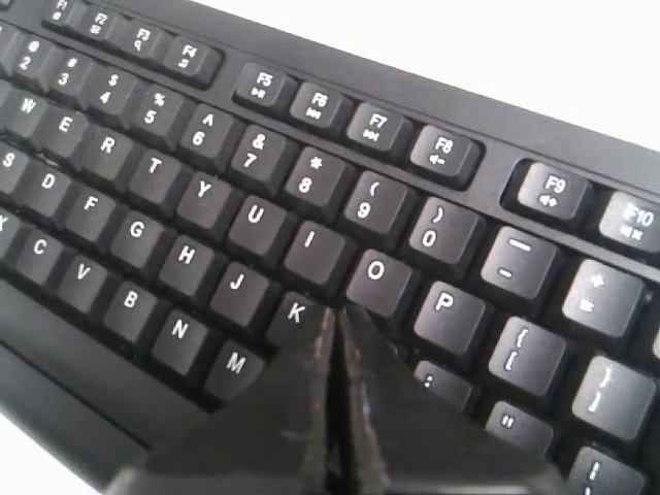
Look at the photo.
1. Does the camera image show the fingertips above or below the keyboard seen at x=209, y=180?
below
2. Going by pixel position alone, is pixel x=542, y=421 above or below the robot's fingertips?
below
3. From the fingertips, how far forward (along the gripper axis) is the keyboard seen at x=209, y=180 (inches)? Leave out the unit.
2
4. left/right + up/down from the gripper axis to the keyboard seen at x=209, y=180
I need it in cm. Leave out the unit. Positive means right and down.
[-4, -3]
